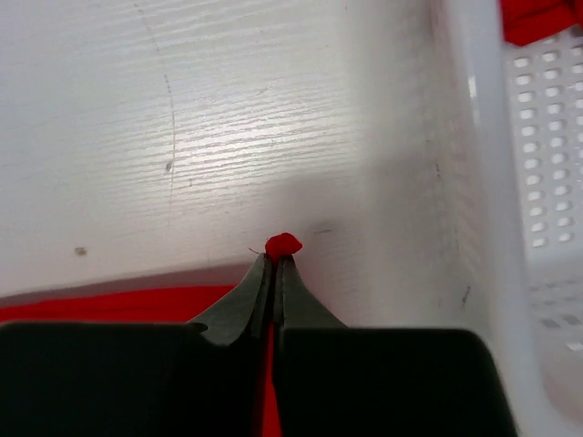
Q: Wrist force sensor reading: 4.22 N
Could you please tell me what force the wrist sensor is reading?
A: The wrist force sensor is reading 4.22 N.
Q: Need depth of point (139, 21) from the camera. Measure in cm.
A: 19.1 cm
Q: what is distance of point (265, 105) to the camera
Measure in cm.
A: 19.9 cm
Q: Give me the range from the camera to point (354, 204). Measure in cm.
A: 20.8 cm
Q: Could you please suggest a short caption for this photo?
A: Gripper pinching red material beside a white basket
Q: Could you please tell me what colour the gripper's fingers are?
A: Black
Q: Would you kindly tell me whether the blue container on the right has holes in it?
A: The container on the right does have holes in it, but it is white rather than blue.
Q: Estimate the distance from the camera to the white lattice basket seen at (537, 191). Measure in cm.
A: 20.7 cm
